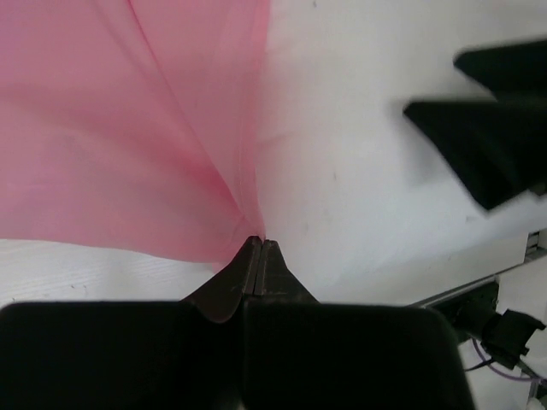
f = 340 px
The range from the camera to the pillowcase near column 129, row 127 is 10.8 in.
Comparing the point at column 19, row 191 and the point at column 479, row 135, the smaller distance from the camera belongs to the point at column 479, row 135.
Of the two, the point at column 485, row 80 and the point at column 442, row 301, the one nearest the camera is the point at column 485, row 80.
The estimated depth of the point at column 34, row 195 from the camera is 11.1 in.
The point at column 186, row 45 appears at a camera distance of 10.0 in.
Relative to the camera, the point at column 98, row 76 sits at a depth of 10.1 in.
